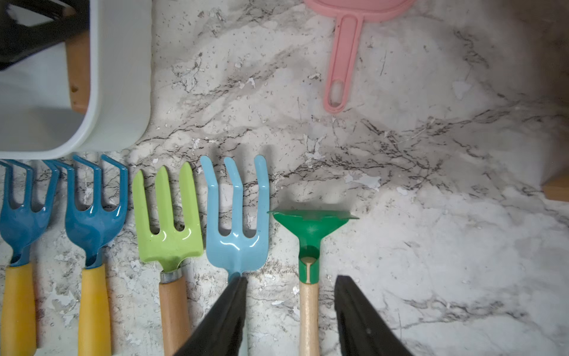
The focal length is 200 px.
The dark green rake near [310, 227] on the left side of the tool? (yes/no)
No
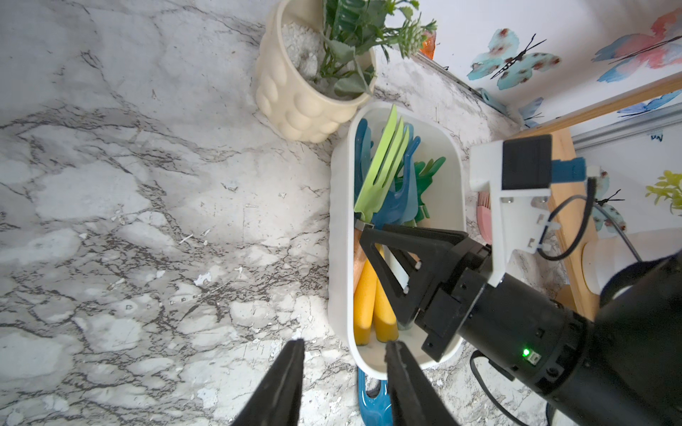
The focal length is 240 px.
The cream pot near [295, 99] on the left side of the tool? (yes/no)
Yes
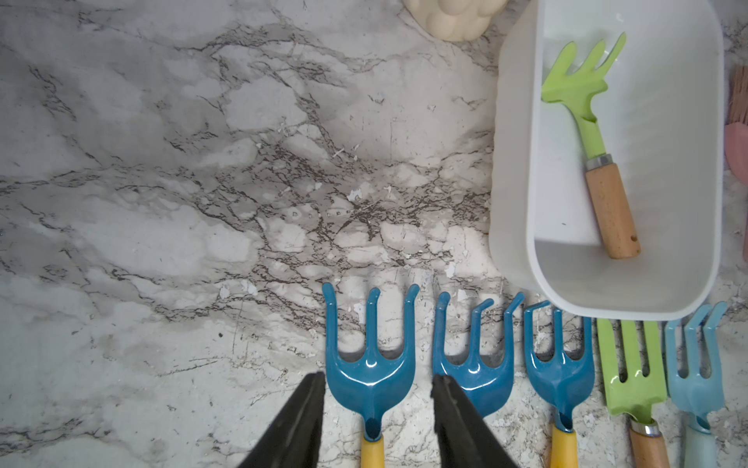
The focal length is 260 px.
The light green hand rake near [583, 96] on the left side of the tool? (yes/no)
No
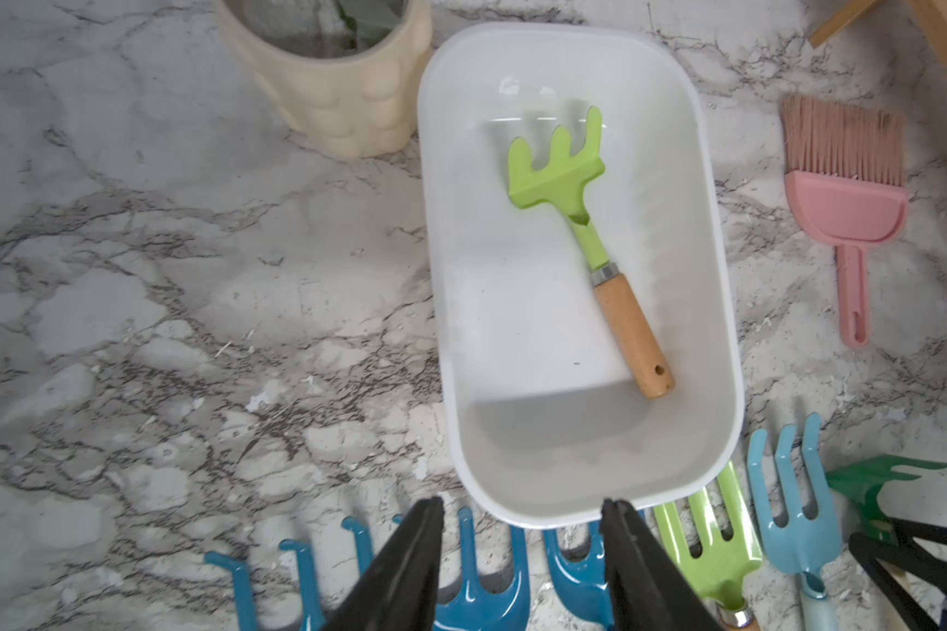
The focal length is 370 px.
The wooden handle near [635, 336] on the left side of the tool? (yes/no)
No
